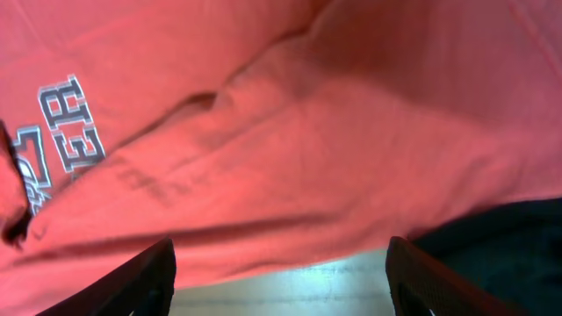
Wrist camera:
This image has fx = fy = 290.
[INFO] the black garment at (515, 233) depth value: 16 cm
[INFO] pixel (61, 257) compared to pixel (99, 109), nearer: pixel (99, 109)
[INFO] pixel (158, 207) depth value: 23 cm
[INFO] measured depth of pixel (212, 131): 21 cm
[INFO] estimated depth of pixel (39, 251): 28 cm
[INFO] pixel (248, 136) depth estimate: 20 cm
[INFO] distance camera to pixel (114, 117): 22 cm
